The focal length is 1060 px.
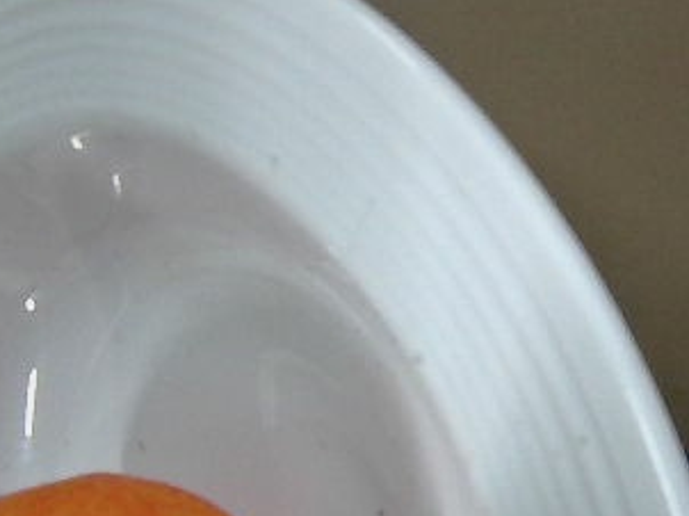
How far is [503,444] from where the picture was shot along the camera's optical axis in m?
0.12

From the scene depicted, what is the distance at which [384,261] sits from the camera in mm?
130

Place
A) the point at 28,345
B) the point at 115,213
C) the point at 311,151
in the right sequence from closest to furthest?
the point at 311,151 → the point at 115,213 → the point at 28,345

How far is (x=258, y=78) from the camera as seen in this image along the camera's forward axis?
0.453ft

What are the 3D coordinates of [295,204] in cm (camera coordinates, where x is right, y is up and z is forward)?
(-0.6, 0.7, 13.8)

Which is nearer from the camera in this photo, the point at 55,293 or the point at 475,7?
the point at 475,7

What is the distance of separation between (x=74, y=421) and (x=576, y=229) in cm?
10.3

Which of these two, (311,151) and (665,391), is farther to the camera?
(665,391)

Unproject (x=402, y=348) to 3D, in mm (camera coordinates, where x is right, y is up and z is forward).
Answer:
(7, -11, 133)

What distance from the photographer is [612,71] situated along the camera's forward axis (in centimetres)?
16.0

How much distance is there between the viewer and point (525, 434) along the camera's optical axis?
11.9 centimetres

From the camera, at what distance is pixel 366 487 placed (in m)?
0.17

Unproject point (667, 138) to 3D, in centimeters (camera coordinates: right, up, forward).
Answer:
(4.9, 1.8, 15.7)

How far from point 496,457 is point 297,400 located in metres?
0.06

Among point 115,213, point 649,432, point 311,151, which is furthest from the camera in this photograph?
point 115,213

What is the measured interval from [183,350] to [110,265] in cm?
1.9

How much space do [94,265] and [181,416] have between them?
0.03 metres

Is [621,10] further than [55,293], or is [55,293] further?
[55,293]

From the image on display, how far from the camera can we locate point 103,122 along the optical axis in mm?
162

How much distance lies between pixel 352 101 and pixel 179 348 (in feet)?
0.24

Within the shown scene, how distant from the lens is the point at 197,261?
0.18m

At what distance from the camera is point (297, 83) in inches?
5.29
